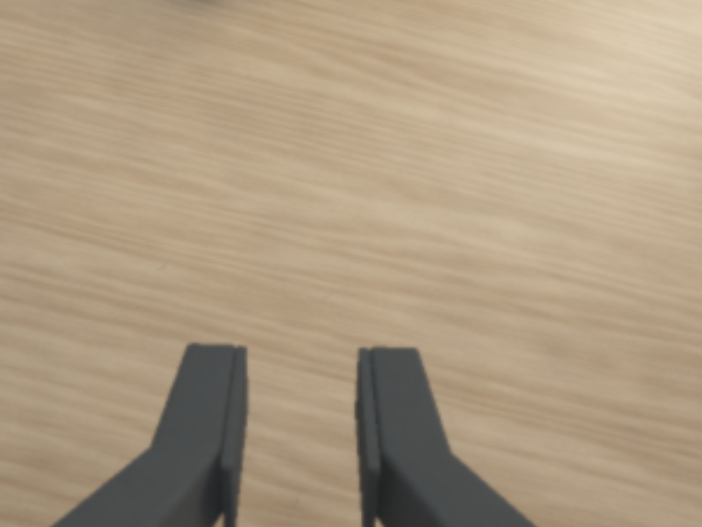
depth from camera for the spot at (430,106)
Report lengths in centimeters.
22.1 cm
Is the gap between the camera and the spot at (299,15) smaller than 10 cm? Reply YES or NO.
NO
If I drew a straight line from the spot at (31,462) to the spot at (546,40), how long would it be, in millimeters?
185 mm
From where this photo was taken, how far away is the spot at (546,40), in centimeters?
24.1 cm
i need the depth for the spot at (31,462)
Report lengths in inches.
6.4 in
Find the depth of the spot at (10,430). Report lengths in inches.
6.5 in
